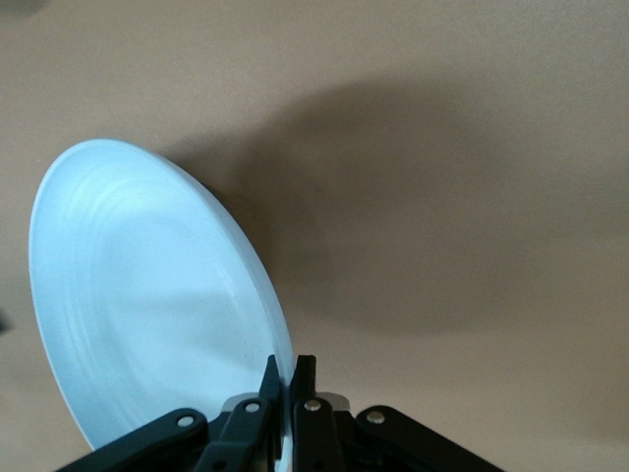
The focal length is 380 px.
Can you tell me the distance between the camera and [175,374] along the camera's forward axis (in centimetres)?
22.1

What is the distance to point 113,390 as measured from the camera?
234 mm

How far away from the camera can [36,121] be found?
34.5cm

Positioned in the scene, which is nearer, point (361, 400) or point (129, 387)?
point (129, 387)

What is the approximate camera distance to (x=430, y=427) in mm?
346

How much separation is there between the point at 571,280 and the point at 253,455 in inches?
10.13

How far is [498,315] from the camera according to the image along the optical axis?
28.6 centimetres

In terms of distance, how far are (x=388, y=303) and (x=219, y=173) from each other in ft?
0.58

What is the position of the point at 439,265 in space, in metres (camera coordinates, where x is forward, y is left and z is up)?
(0.288, -0.093, -0.021)

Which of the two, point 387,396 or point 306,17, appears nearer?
point 306,17

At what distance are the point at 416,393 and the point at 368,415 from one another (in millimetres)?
258

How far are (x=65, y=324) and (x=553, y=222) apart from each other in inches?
12.52

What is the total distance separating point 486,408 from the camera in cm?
31.9

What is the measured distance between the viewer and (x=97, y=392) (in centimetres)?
23.3

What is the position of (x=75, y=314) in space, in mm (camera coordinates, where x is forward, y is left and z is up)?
(230, 148, -47)

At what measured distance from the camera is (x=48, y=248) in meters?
0.21

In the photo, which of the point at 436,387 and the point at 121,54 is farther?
the point at 436,387

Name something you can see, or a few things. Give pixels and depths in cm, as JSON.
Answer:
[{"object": "brown table", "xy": [472, 148], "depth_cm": 24.7}, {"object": "blue plate", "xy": [148, 294], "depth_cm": 21.2}]
